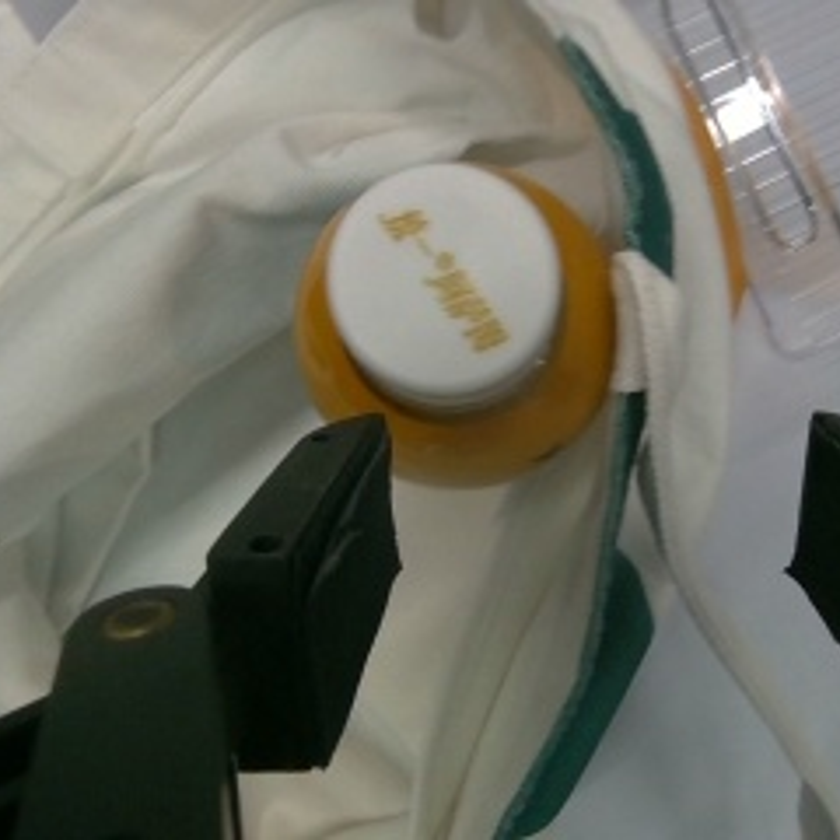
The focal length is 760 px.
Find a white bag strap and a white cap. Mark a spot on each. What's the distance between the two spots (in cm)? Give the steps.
White bag strap: pixel (68, 89), depth ≈ 20.3 cm
White cap: pixel (446, 267), depth ≈ 9.4 cm
Gap across the image ≈ 13.3 cm
Depth gap = 20.3 - 9.4 = 10.9 cm
Total distance = sqrt(gap across the image^2 + depth gap^2) = sqrt(13.3^2 + 10.9^2) = 17.2 cm
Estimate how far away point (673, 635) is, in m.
0.263
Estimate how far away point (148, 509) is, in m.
0.250
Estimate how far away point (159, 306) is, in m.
0.166
